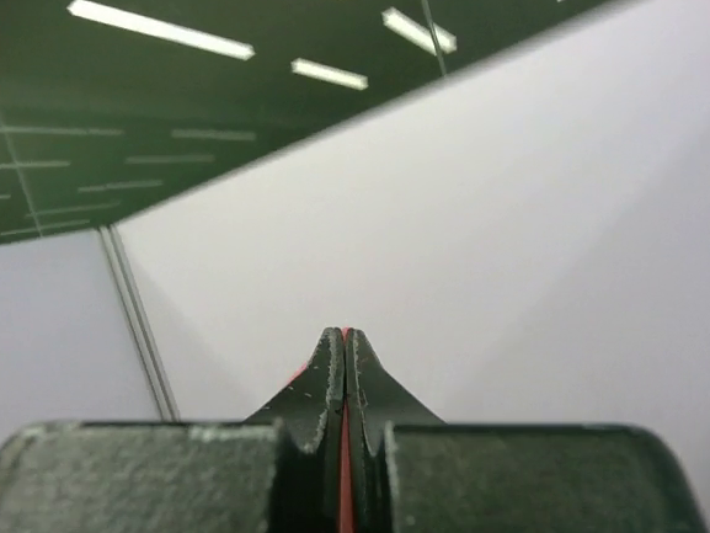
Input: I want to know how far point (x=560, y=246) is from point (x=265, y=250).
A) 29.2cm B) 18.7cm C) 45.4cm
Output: C)
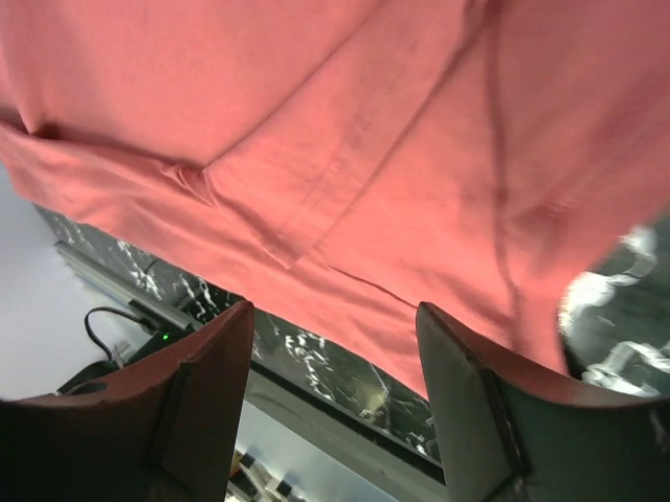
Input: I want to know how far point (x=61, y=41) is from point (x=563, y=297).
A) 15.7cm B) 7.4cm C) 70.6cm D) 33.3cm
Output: D)
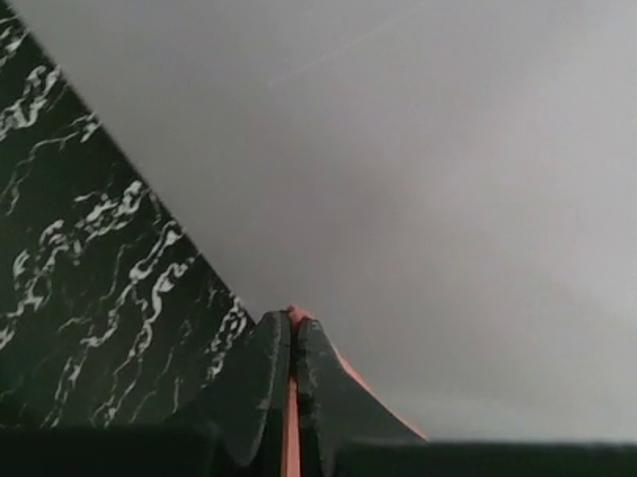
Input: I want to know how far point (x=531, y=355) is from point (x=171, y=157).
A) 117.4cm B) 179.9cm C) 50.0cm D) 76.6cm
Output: C)
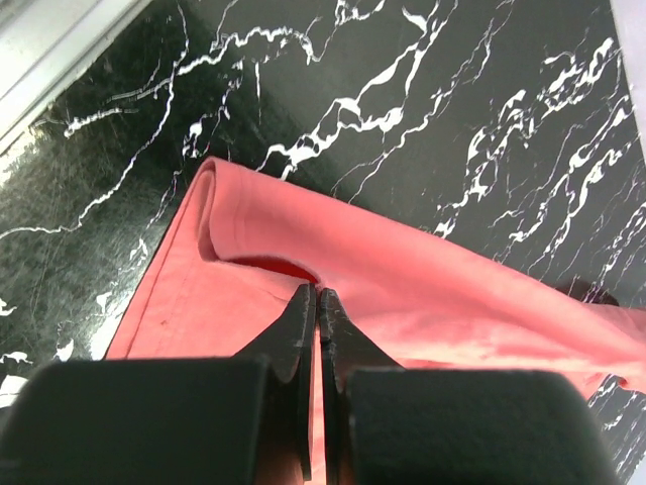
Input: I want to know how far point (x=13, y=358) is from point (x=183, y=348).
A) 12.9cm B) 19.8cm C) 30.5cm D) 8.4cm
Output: D)
